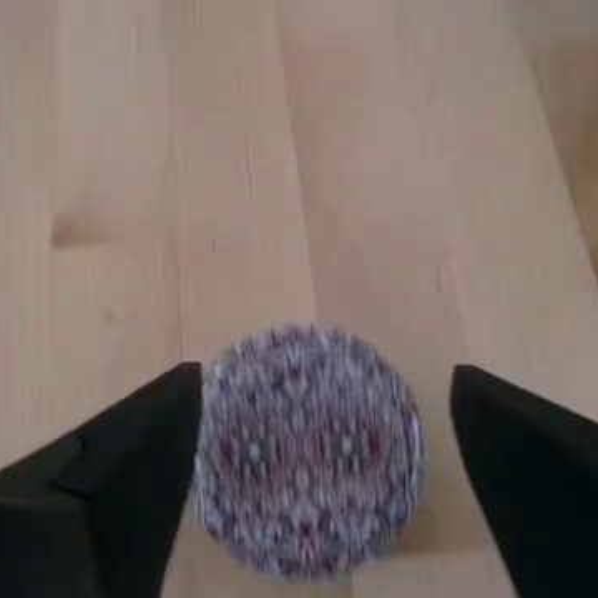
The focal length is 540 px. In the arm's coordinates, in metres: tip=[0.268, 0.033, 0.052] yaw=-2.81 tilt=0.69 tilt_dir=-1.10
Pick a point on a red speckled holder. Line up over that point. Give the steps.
Red speckled holder: pixel (309, 449)
Spot straight below the gripper: (336, 401)
Error right in the picture ≈ -0.007 m
Error up in the picture ≈ -0.010 m
Picture right, in the arm's axes = (cos(yaw), sin(yaw)) = (cos(-2.81), sin(-2.81)) = (-0.946, -0.326)
Picture up, in the arm's axes = (-sin(yaw), cos(yaw)) = (0.326, -0.946)
Move = error right · picture right + error up · picture up = -0.007 · (-0.946, -0.326) + (-0.010) · (0.326, -0.946) = (0.003, 0.012) m
Target = tip + move = (0.268, 0.033) + (0.003, 0.012) = (0.271, 0.045) m
Distance to move = √(0.003² + 0.012²) = 0.012 m
Already lined up (within 0.02 m)? 0.012 < 0.02, so yes
